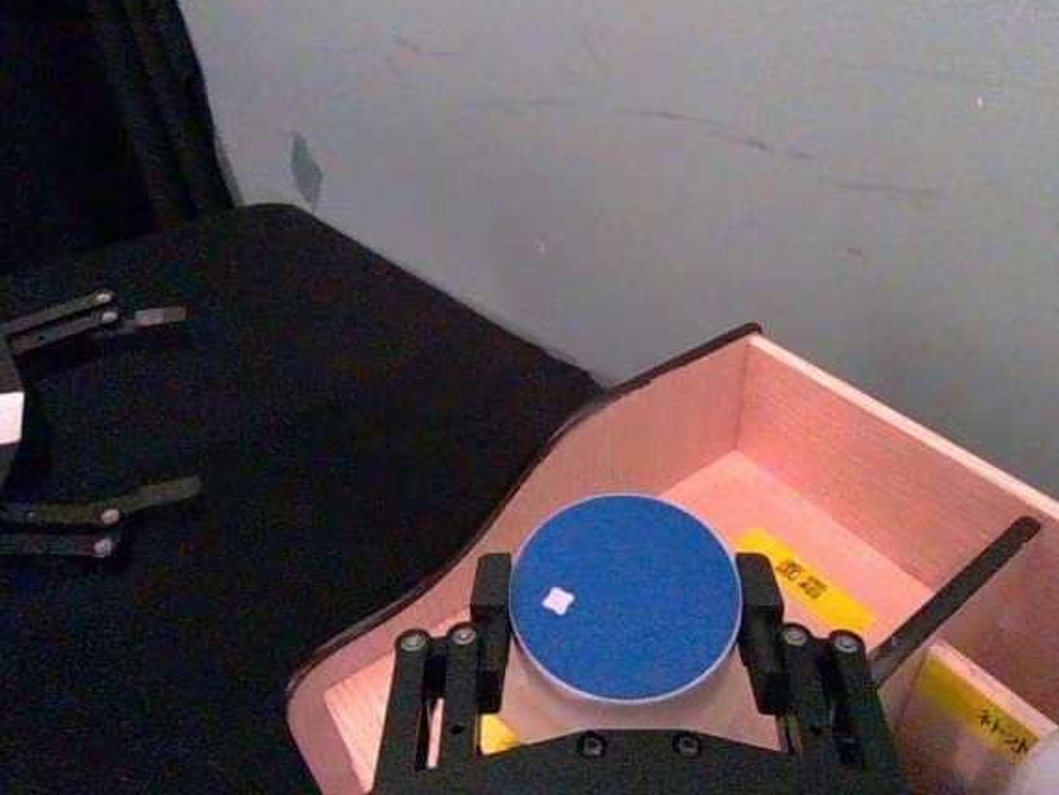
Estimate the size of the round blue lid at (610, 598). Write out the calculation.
Physical size ≈ 4.5 cm
Endpoints: (511, 598), (740, 598)
Size in pixels = 740 - 511 = 229 px
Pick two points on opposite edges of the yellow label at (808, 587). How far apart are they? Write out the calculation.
Physical size ≈ 4.9 cm
Endpoints: (743, 535), (864, 631)
Size in pixels = √((864 - 743)² + (631 - 535)²) = 154 px
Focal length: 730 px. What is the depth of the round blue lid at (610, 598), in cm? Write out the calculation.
Depth = focal length × physical size / size in pixels = 730 × 4.5 / 229 = 14.3 cm
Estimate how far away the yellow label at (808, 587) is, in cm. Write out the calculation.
Depth = focal length × physical size / size in pixels = 730 × 4.9 / 154 = 23.2 cm
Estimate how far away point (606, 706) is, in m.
0.131
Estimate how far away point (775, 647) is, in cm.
14.0
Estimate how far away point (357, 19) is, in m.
0.509
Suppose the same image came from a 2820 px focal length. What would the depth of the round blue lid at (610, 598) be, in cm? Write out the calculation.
Depth = focal length × physical size / size in pixels = 2820 × 4.5 / 229 = 55.4 cm
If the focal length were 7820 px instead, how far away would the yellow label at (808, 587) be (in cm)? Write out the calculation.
Depth = focal length × physical size / size in pixels = 7820 × 4.9 / 154 = 248.8 cm
